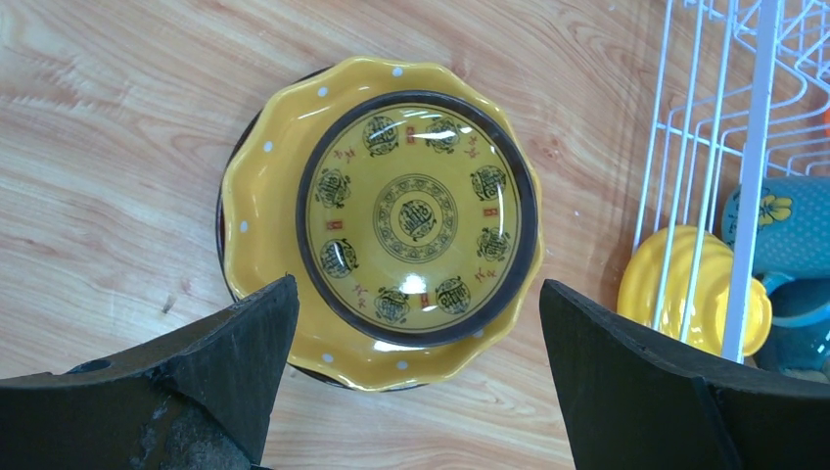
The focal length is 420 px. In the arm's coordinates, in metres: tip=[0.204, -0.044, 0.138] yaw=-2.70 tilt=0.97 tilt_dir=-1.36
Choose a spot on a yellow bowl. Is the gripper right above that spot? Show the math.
Yellow bowl: at (641, 278)
Spot straight below the gripper: (362, 275)
Offset right in the picture ≈ 0.201 m
Offset up in the picture ≈ -0.003 m
Picture right, in the arm's axes = (cos(yaw), sin(yaw)) = (cos(-2.70), sin(-2.70)) = (-0.904, -0.427)
Picture up, in the arm's axes = (-sin(yaw), cos(yaw)) = (0.427, -0.904)
Move = offset right × picture right + offset up × picture up = 0.201 × (-0.904, -0.427) + (-0.003) × (0.427, -0.904) = (-0.183, -0.083) m
Target = tip + move = (0.204, -0.044) + (-0.183, -0.083) = (0.021, -0.127) m
Distance to move = √((-0.183)² + (-0.083)²) = 0.201 m
Lined up (within 0.02 m)? 0.201 ≥ 0.02, so no
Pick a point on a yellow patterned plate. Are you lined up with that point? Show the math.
Yellow patterned plate: at (382, 198)
Spot straight below the gripper: (362, 275)
Offset right in the picture ≈ 0.012 m
Offset up in the picture ≈ 0.045 m
Picture right, in the arm's axes = (cos(yaw), sin(yaw)) = (cos(-2.70), sin(-2.70)) = (-0.904, -0.427)
Picture up, in the arm's axes = (-sin(yaw), cos(yaw)) = (0.427, -0.904)
Move = offset right × picture right + offset up × picture up = 0.012 × (-0.904, -0.427) + 0.045 × (0.427, -0.904) = (0.008, -0.046) m
Target = tip + move = (0.204, -0.044) + (0.008, -0.046) = (0.212, -0.090) m
Distance to move = √(0.008² + (-0.046)²) = 0.047 m
Lined up (within 0.02 m)? 0.047 ≥ 0.02, so no
